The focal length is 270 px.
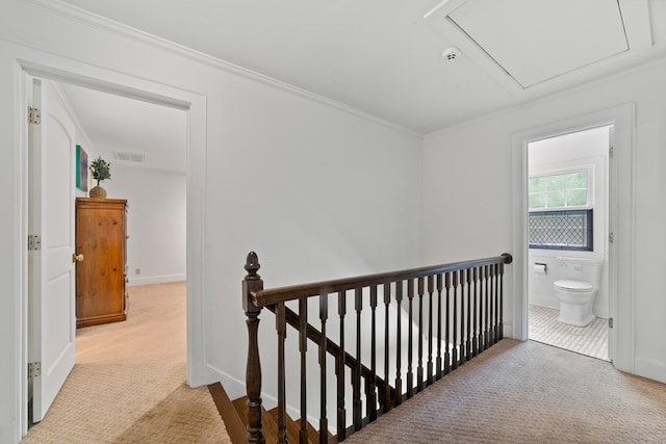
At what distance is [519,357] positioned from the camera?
236cm

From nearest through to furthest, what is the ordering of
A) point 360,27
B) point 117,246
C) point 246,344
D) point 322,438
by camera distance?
1. point 322,438
2. point 360,27
3. point 246,344
4. point 117,246

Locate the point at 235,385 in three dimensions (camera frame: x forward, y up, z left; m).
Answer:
(1.98, -1.18, 0.70)

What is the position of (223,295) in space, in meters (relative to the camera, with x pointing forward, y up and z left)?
(1.98, -0.53, 0.79)

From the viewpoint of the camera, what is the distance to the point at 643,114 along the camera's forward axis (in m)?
2.06

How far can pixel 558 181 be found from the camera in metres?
3.93

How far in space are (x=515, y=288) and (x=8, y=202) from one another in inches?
149

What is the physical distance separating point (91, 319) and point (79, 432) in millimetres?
2032

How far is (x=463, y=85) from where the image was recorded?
2338 millimetres

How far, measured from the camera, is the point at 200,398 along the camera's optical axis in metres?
1.74

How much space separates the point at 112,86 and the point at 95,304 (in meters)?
2.59

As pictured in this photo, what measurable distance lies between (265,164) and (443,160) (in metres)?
2.25

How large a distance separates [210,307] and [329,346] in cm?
87

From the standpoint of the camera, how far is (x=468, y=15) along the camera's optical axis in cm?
156

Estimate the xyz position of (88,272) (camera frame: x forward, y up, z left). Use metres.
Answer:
(3.04, -0.56, 2.70)

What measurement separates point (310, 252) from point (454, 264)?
120 centimetres

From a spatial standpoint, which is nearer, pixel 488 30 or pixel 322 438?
pixel 322 438

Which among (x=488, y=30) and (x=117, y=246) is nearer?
(x=488, y=30)

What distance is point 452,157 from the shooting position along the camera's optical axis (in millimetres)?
3305

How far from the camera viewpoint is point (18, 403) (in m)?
1.39

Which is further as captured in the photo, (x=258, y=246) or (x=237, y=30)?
(x=258, y=246)

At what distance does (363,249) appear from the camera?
2.95 m

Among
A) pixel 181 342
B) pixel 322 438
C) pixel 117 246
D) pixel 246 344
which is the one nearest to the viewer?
pixel 322 438
